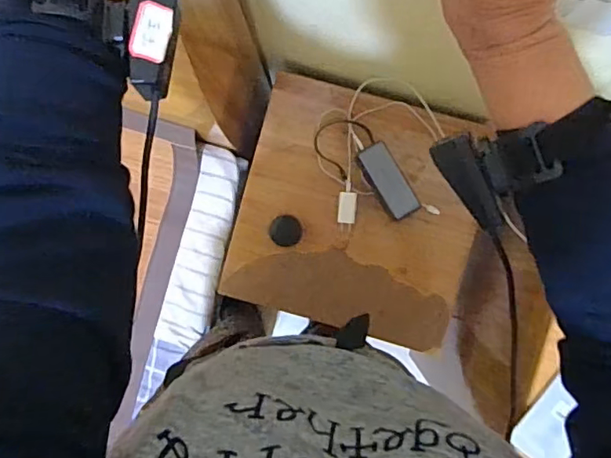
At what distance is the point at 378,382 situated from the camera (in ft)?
1.348

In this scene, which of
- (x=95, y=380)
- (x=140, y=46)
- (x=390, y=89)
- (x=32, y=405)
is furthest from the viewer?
(x=390, y=89)

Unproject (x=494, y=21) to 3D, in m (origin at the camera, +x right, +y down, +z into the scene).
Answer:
(0.110, -0.121, 0.319)

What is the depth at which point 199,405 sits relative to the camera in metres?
0.310

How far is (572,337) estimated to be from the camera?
14.06 inches

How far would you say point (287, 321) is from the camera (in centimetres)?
139.8

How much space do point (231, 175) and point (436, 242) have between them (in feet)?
1.204

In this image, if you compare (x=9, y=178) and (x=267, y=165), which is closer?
(x=9, y=178)

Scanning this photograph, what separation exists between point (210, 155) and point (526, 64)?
684 mm

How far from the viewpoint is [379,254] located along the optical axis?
35.39 inches

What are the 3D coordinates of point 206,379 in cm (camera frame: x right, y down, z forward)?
(-6.3, 9.6, 34.0)

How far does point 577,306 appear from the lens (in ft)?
1.142

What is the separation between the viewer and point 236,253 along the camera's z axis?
2.995 ft

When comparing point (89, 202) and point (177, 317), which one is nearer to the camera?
point (89, 202)

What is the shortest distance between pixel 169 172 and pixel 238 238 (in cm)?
16.0

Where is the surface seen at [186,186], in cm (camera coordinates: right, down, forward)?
(-20.7, -7.4, 92.9)

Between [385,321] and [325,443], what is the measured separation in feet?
2.019

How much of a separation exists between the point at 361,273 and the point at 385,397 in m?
0.520

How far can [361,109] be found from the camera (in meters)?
0.891

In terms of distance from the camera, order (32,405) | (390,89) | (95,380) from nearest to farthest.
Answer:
(32,405) < (95,380) < (390,89)

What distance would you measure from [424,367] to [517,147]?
3.261 feet

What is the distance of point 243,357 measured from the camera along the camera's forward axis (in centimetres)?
41.0
